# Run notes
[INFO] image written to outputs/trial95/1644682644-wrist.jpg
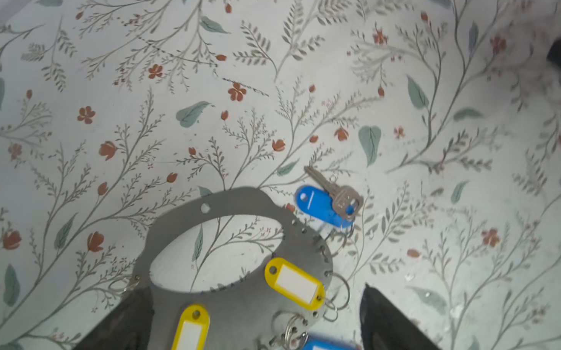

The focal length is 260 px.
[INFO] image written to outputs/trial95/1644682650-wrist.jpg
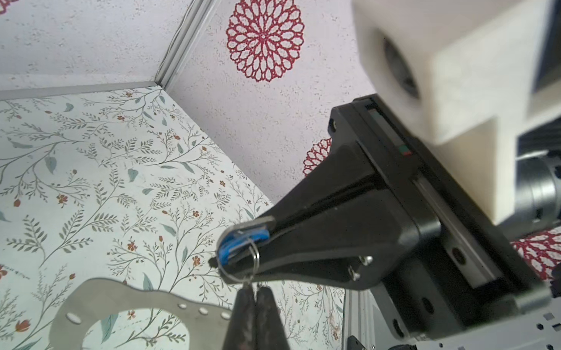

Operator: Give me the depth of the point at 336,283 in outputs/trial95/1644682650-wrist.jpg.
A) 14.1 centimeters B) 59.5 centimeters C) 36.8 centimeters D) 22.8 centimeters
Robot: A
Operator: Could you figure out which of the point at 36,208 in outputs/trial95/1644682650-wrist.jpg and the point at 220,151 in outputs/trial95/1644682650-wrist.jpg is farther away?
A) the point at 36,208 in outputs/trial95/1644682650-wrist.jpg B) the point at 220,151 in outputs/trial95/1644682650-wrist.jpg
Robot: B
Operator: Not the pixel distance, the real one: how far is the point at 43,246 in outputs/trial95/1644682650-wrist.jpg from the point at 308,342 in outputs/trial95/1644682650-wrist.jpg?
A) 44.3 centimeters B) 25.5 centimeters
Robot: A
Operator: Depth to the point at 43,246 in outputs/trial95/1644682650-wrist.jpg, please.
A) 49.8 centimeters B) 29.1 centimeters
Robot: B
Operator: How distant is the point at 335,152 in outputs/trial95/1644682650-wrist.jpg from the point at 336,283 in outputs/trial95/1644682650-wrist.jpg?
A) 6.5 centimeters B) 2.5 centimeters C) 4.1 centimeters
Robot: A
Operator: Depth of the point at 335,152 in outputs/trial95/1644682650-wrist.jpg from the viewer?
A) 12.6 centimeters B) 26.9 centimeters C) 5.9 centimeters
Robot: A
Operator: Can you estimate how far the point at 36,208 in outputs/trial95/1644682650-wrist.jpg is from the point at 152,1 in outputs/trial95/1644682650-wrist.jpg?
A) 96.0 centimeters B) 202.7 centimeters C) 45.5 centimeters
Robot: C
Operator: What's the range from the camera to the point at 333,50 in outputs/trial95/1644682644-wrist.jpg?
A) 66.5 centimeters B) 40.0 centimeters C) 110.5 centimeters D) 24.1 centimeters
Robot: D
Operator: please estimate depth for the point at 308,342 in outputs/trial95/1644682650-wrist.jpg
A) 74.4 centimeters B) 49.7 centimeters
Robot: B
